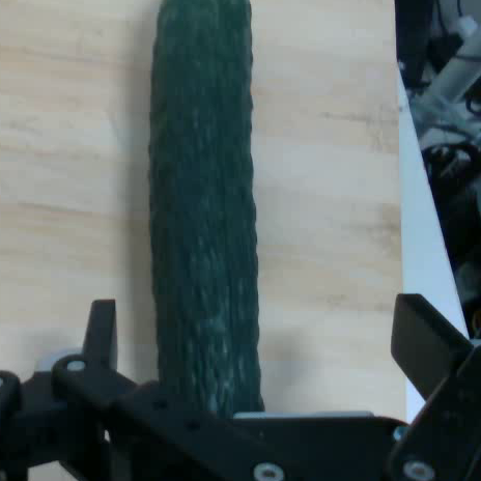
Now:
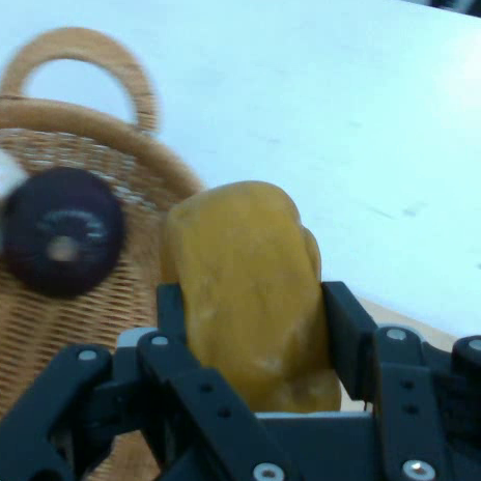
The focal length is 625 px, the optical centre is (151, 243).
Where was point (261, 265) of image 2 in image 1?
out of view
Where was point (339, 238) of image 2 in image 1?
out of view
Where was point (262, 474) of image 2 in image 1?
on the gripper
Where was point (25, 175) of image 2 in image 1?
out of view
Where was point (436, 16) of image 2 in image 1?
out of view
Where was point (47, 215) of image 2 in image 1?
out of view
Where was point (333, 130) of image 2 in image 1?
out of view
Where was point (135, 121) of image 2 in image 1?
out of view
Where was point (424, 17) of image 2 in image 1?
out of view
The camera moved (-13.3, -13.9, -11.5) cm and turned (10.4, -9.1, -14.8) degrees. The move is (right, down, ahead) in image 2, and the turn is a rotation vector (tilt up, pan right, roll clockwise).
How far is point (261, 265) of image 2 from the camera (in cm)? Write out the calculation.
Match in image 1: out of view, so can't triangulate
Depth ≈ 18.2 cm
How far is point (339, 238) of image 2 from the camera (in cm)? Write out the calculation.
Match in image 1: out of view, so can't triangulate
Depth ≈ 48.9 cm
